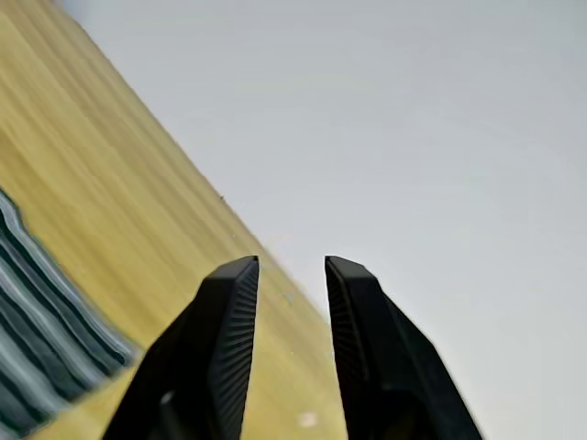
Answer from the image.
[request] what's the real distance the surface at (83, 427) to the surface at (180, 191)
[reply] approximately 18.3 inches
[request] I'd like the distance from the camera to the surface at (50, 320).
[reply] approximately 8.4 inches
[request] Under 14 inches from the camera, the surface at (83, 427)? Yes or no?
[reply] yes
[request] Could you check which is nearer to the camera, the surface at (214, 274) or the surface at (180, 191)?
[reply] the surface at (214, 274)
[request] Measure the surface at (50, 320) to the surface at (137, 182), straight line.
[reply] approximately 12.2 inches
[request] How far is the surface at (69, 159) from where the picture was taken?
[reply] approximately 14.4 inches
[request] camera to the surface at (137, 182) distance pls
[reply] approximately 18.5 inches
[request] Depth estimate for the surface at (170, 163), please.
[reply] approximately 24.6 inches
